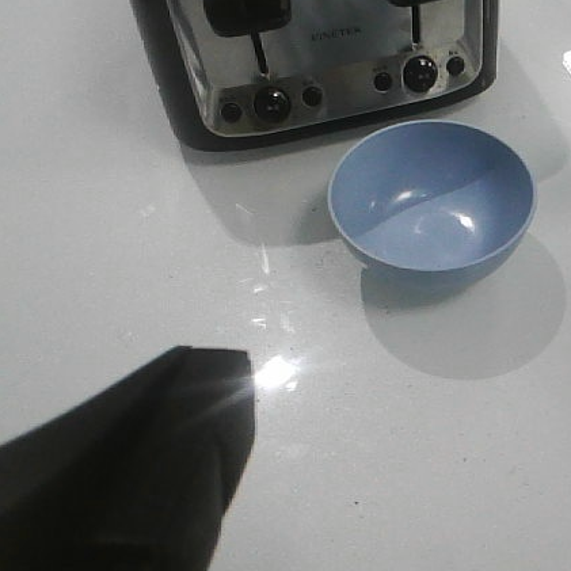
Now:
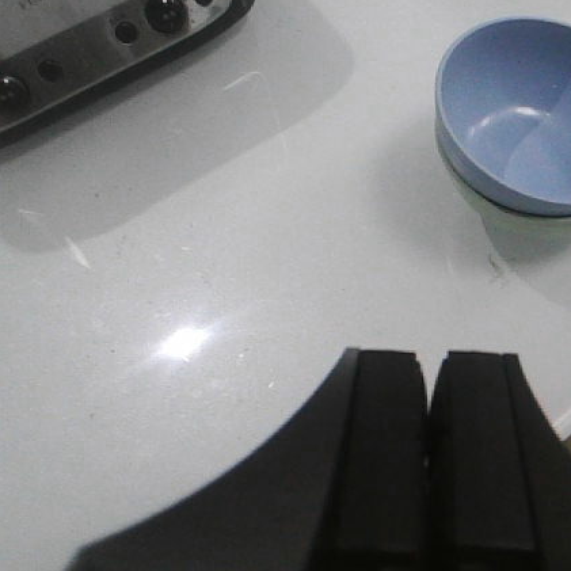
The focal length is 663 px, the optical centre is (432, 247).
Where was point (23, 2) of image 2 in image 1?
[315, 35]
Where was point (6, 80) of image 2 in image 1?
[275, 94]
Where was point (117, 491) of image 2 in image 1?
[262, 479]
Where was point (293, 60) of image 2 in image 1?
[513, 140]
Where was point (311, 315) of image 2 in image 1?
[476, 374]
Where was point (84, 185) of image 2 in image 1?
[306, 199]
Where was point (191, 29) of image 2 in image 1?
[436, 92]
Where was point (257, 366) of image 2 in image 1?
[415, 406]
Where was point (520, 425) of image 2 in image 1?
on the gripper
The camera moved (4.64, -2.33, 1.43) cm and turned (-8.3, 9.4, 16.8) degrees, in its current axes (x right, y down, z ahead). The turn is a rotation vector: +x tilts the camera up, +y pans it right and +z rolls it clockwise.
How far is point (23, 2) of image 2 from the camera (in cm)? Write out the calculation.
In image 1: (315, 35)
Lens distortion: small
Without the rotation = (315, 35) rotated by (8.3, -9.4, -16.8) degrees = (110, -24)
Parallax in x = 110 − 23 = 87 px
Pixels from centre = 110 − 432 = -322 px
Depth = (focal length × move right − pixels from centre × move ahead) / parallax = (663 × 4.64 − (-322) × 1.43) / 87 = (3076.32 − (-460.46)) / 87 = 3536.78 / 87 = 40.7 cm
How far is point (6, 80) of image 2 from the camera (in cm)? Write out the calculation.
In image 1: (275, 94)
Lens distortion: small
Without the rotation = (275, 94) rotated by (8.3, -9.4, -16.8) degrees = (89, 52)
Parallax in x = 89 − 6 = 83 px
Pixels from centre = 89 − 432 = -343 px
Depth = (focal length × move right − pixels from centre × move ahead) / parallax = (663 × 4.64 − (-343) × 1.43) / 83 = (3076.32 − (-490.49)) / 83 = 3566.81 / 83 = 43.0 cm
